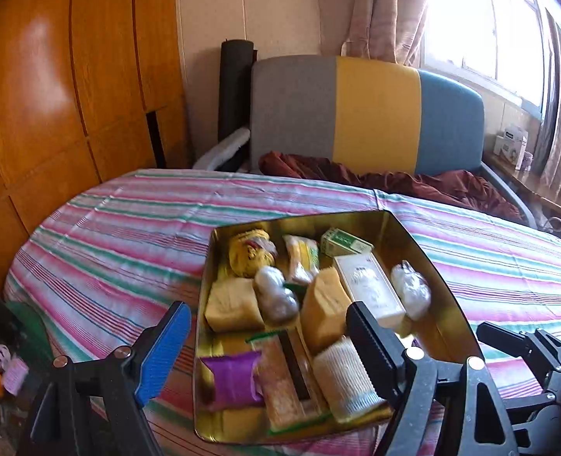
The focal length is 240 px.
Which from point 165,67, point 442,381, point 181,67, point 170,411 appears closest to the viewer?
point 442,381

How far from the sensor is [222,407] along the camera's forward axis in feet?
0.566

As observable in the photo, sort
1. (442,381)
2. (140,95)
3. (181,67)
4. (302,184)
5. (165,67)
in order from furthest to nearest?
1. (181,67)
2. (165,67)
3. (140,95)
4. (302,184)
5. (442,381)

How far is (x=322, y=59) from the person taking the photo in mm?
832

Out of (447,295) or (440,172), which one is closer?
(447,295)

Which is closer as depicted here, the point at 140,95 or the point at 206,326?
the point at 206,326

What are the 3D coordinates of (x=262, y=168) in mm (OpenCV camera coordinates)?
(-46, -158, 619)

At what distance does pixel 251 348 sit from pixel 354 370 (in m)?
0.104

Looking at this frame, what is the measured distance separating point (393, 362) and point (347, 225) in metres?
0.301

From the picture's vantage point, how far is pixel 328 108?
89.5cm

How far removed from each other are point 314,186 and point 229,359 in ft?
1.338

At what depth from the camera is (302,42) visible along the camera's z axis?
949 millimetres

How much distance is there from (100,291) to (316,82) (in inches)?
40.08

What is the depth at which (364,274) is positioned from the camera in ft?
0.810

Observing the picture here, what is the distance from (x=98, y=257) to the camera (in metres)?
0.345

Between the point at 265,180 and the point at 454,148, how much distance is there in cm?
89.3

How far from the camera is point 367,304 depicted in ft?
0.694

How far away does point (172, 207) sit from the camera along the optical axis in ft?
1.544

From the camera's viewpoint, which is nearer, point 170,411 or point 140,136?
point 170,411

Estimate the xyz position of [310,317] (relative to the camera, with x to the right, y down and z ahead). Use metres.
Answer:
(0.028, 0.084, 0.212)

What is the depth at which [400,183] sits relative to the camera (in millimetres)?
508

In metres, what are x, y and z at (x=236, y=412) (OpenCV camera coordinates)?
(-0.040, 0.175, 0.174)

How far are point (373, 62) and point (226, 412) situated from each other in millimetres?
1171
